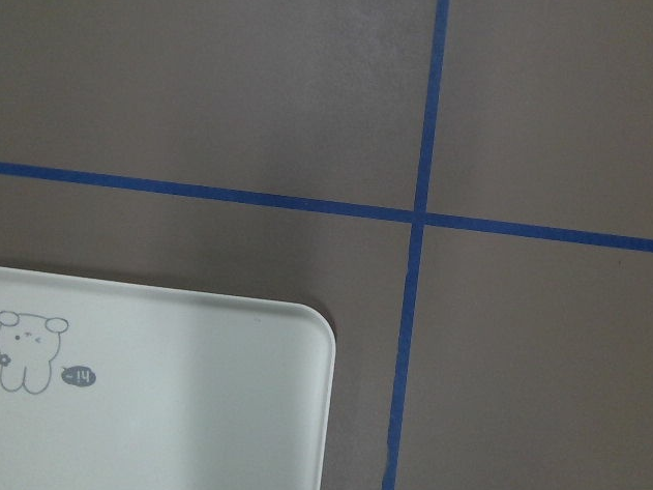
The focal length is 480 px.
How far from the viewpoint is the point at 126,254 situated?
0.403 metres

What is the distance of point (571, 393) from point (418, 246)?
17.2 centimetres

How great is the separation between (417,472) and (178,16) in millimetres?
429

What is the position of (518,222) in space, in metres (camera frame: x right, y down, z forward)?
(0.158, -0.019, 0.392)

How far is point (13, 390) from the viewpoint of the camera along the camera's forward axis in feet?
1.309

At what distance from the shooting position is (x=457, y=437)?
389mm

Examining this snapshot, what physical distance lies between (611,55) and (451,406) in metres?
0.319

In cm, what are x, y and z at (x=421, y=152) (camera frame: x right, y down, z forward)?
(7.9, -7.6, 39.3)

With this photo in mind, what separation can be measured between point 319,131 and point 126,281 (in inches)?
8.06

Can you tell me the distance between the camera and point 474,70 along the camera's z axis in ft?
1.295

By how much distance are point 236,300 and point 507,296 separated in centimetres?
22.5

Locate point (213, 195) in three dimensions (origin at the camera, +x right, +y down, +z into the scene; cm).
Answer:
(-9.4, -4.2, 40.0)

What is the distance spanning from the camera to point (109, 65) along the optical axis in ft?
1.322

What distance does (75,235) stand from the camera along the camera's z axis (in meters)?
0.405

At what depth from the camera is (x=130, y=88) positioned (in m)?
0.402

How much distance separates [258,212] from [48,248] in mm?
181

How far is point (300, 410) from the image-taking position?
0.392 meters

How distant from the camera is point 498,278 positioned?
0.394 m
